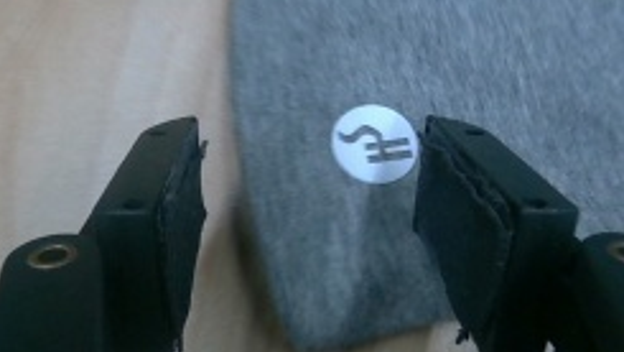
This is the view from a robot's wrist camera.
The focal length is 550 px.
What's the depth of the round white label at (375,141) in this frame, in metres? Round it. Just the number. 0.11
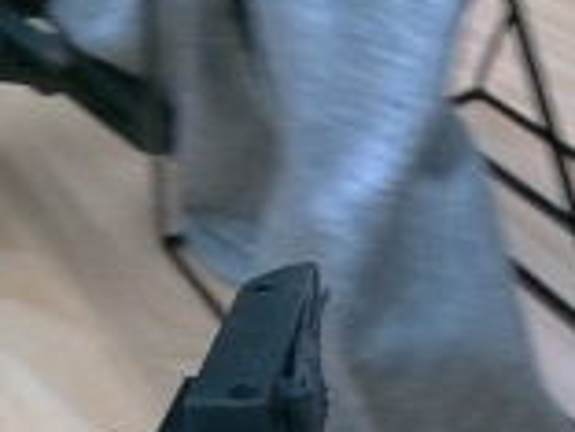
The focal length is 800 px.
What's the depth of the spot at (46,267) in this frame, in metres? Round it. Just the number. 0.33
